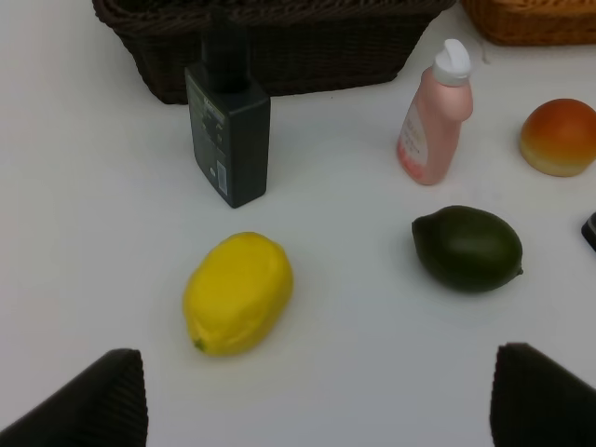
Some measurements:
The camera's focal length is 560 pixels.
Q: Is the lemon at x=237, y=293 less than 77 cm away from where the picture was taken? Reply YES or NO.
A: YES
